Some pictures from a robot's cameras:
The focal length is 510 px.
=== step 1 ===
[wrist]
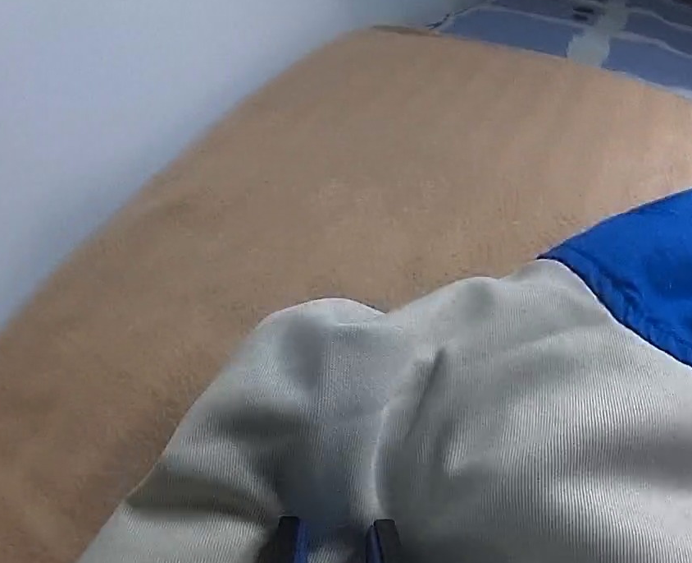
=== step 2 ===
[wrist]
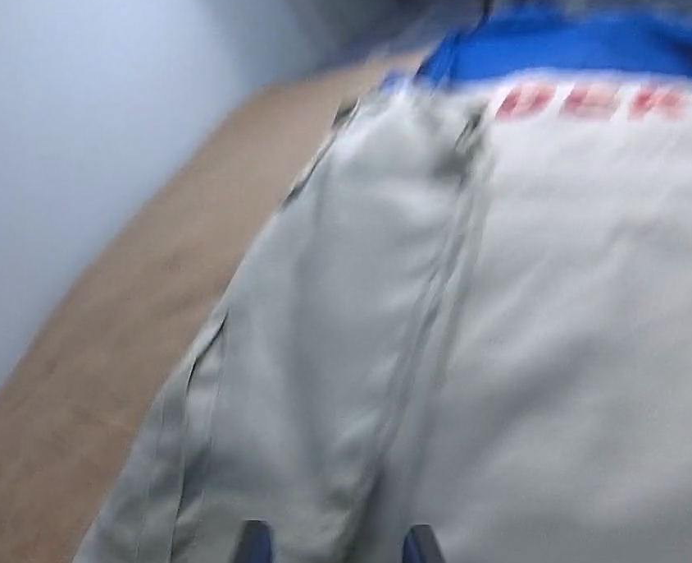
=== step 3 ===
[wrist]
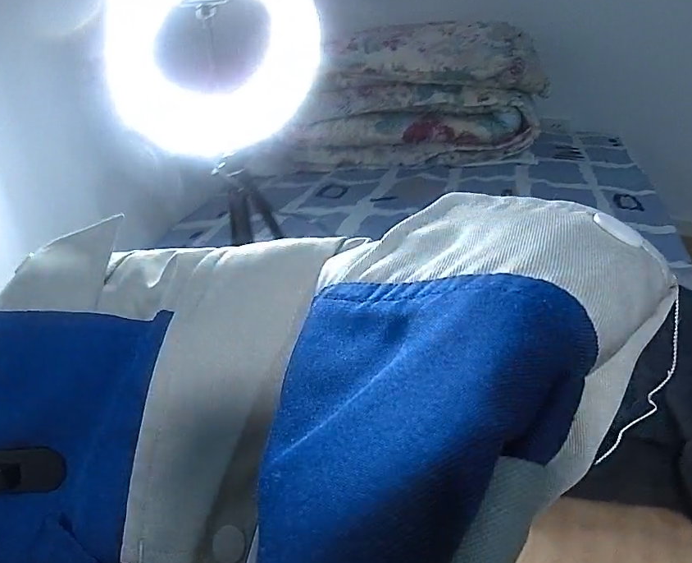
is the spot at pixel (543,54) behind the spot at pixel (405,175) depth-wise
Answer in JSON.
{"result": true}

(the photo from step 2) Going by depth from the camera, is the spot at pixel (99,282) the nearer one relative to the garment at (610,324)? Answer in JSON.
{"result": false}

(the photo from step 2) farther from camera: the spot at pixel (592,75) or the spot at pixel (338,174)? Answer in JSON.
{"result": "spot at pixel (592,75)"}

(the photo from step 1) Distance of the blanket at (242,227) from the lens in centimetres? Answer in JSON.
{"result_cm": 22.6}

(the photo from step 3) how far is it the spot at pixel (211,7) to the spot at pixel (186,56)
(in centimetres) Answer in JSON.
{"result_cm": 6.9}

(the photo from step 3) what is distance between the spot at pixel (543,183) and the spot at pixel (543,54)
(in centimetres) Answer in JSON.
{"result_cm": 63.8}

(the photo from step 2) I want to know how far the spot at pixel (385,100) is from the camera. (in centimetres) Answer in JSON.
{"result_cm": 43.7}

